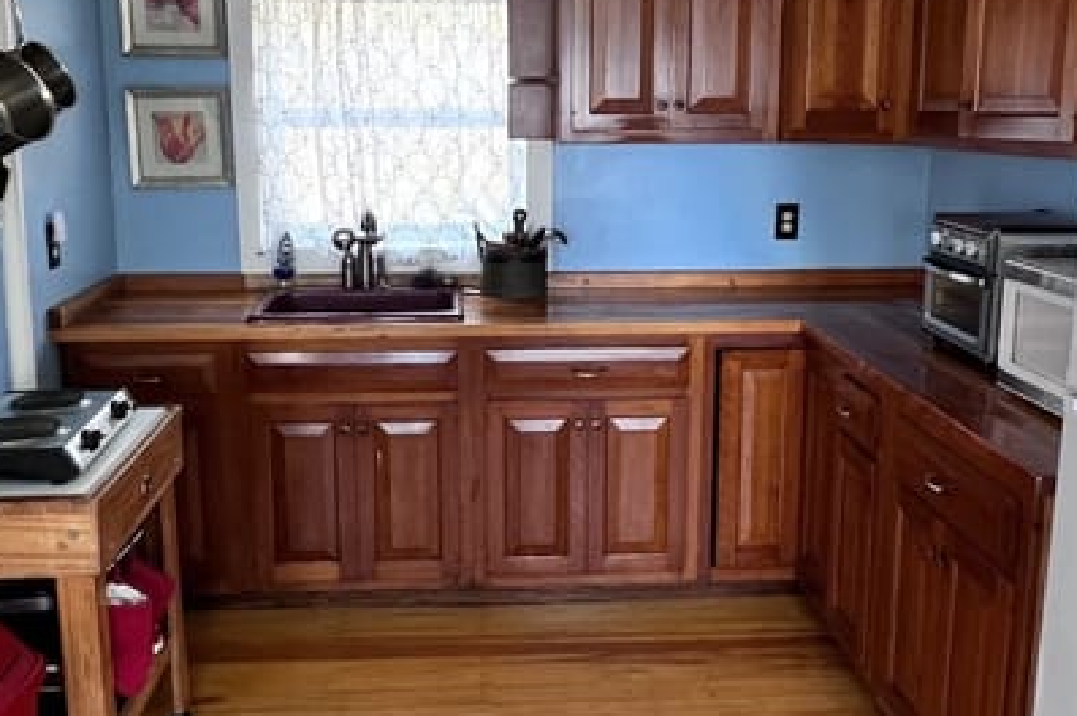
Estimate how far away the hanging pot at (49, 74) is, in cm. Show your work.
Opposite edges: (24, 42), (71, 110)
Real span ≈ 18.2 cm
Apparent span = √((71 - 24)² + (110 - 42)²) = 83 px
Focal length ≈ 970 px
Depth = focal length · real span / apparent span = 970 · 18.2 / 83 = 212.7 cm
